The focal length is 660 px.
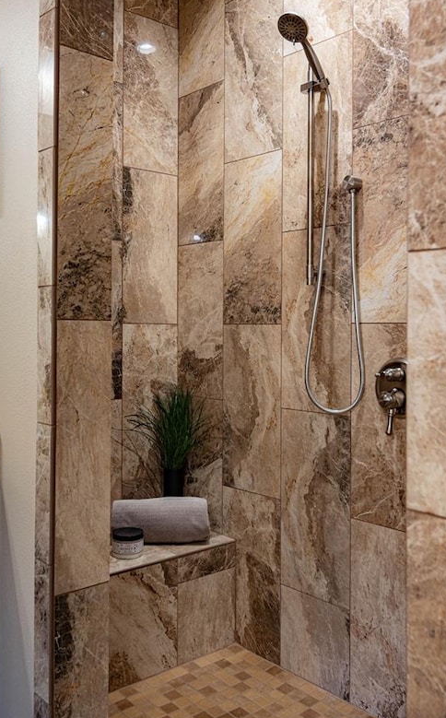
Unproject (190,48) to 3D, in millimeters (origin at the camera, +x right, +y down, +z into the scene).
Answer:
(-140, -1327, 2765)

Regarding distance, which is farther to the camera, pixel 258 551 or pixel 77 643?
pixel 258 551

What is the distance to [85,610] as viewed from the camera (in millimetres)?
1566

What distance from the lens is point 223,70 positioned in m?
2.63

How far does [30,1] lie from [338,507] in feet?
5.70

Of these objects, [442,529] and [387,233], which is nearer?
[442,529]

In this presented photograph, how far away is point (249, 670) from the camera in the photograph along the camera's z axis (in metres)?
2.43

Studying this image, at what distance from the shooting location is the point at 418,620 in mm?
834

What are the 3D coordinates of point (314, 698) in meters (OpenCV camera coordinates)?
(0.30, 1.13, 2.25)

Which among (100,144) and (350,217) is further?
(350,217)

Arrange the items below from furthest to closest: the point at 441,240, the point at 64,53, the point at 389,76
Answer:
the point at 389,76 > the point at 64,53 > the point at 441,240

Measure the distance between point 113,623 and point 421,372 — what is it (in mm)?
1832

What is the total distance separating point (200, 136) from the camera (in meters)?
2.74

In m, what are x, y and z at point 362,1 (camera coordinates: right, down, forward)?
(0.45, -1.15, 2.09)

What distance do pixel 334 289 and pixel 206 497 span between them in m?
1.07

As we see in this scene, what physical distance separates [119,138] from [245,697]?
211cm

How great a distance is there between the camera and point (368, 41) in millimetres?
2081

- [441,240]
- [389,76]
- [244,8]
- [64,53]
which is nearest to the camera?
[441,240]

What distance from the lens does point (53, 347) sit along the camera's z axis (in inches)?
58.9

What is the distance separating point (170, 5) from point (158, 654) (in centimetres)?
260

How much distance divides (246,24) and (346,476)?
1.74 m

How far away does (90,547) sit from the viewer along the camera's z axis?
1573mm

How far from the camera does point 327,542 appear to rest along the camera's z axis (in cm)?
227
